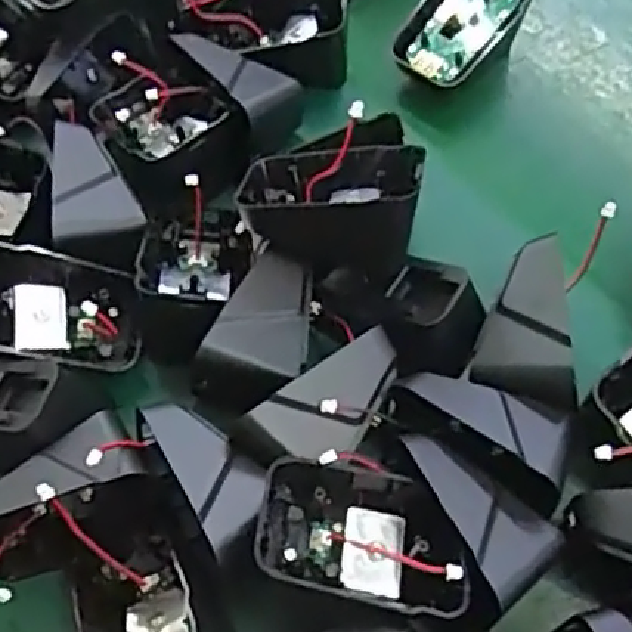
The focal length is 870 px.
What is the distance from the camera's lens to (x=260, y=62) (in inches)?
16.33

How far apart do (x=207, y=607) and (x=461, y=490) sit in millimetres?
105

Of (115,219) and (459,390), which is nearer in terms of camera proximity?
(459,390)

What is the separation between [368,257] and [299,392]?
0.06 meters

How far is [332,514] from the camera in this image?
0.30m

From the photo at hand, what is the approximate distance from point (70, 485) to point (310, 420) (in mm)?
85

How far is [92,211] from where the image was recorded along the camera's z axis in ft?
1.18

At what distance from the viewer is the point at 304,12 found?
429mm

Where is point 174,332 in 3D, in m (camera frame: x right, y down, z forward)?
(-0.054, 0.007, 0.332)

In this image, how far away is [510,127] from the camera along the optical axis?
0.44 meters

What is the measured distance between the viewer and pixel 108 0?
42.5 centimetres

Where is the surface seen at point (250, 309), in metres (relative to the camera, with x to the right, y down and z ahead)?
(-0.025, -0.002, 0.328)

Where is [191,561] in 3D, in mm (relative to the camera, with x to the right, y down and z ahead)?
(-47, 92, 322)

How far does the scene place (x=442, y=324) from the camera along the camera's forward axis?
1.064 ft

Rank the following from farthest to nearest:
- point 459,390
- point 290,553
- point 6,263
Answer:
1. point 6,263
2. point 459,390
3. point 290,553

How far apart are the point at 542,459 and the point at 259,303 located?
0.384ft

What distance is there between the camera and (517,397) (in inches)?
12.33

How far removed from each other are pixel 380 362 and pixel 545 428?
62 millimetres

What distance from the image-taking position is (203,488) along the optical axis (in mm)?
289

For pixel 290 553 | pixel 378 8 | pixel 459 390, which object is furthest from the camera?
pixel 378 8

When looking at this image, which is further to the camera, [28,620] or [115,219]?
[115,219]

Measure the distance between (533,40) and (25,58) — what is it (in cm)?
26.1

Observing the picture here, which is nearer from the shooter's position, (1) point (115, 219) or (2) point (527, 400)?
(2) point (527, 400)
